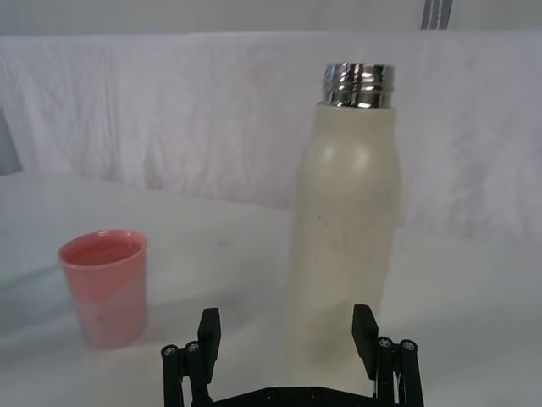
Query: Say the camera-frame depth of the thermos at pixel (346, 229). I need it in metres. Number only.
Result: 0.183
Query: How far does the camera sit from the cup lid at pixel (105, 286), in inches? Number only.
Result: 10.0
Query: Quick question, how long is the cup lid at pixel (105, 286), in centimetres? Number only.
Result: 10.0
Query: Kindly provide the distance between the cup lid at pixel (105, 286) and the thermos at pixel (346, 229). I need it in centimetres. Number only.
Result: 19.0
